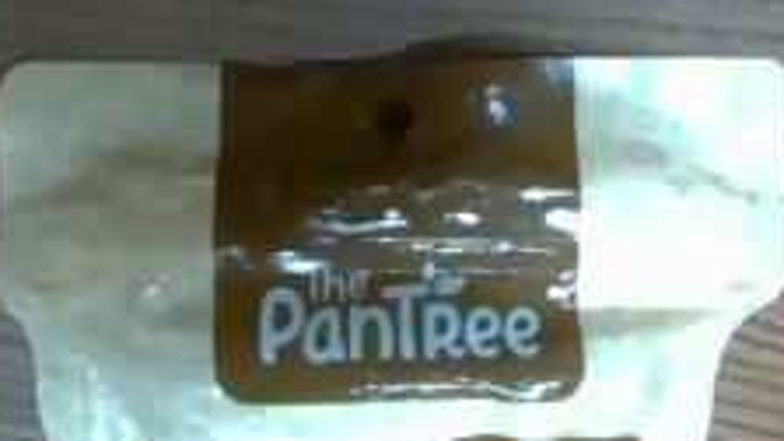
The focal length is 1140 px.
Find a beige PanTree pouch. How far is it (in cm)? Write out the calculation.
Location: (386, 274)
Edges: (36, 371), (715, 371)
Apparent size = 715 - 36 = 679 px
True size: about 13.7 cm
Distance = focal length * true size / apparent size = 1140 * 13.7 / 679 = 23.0 cm
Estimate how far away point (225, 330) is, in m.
0.214
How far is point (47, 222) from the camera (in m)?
0.219
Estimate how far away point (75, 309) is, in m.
0.217
